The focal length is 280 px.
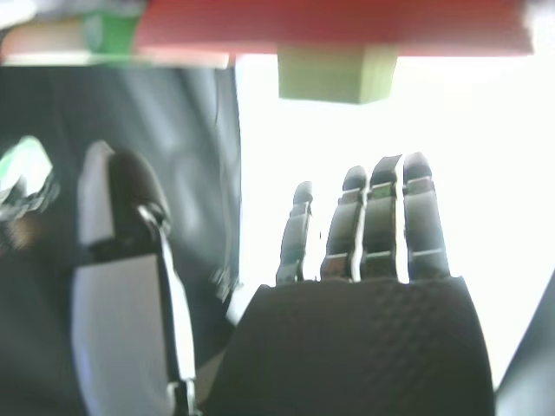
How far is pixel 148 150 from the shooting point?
86.6cm
